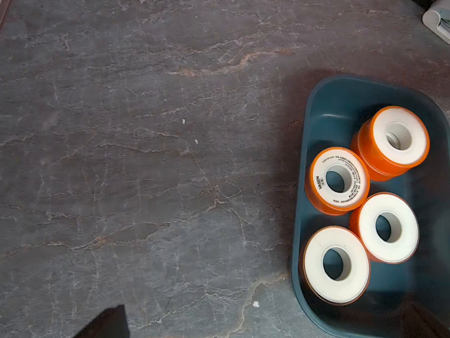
Best lateral move for the gripper to line up with the labelled roll located at <393, 251>: right.
Horizontal side of the fingertips where the orange-sided sealing tape roll located at <337, 159> appears: right
Sliding the labelled roll located at <393, 251> over to the orange-sided sealing tape roll located at <337, 159> would move it in the image in this vertical direction: up.
